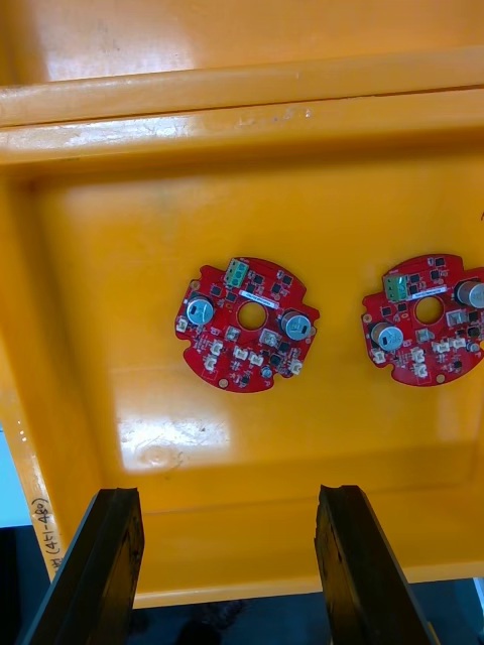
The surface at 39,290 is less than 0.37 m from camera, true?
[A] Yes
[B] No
A

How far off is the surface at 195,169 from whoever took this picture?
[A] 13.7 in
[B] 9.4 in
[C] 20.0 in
B

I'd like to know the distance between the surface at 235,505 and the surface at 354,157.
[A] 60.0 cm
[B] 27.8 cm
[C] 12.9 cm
B

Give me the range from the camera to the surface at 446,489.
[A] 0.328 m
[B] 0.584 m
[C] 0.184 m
A

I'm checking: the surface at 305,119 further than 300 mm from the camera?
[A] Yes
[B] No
B

